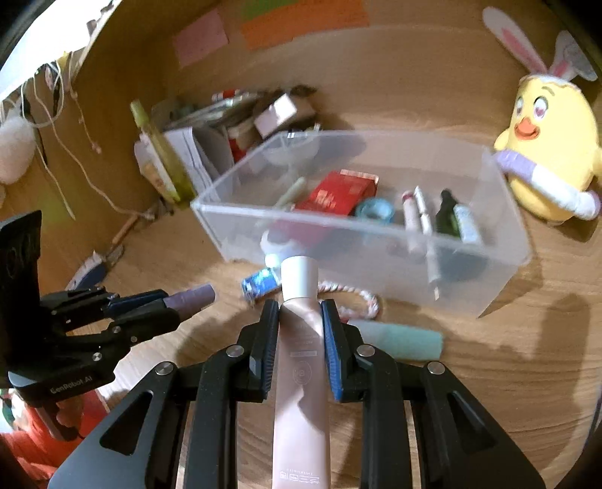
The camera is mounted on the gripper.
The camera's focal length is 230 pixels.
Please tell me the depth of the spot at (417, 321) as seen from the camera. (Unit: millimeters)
152 millimeters
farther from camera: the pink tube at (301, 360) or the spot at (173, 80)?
The spot at (173, 80)
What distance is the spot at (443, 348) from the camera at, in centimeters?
13 centimeters
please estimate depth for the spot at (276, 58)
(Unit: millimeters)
283 millimeters
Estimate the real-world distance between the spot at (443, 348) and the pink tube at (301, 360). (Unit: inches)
4 inches
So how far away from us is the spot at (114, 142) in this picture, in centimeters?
33 centimeters
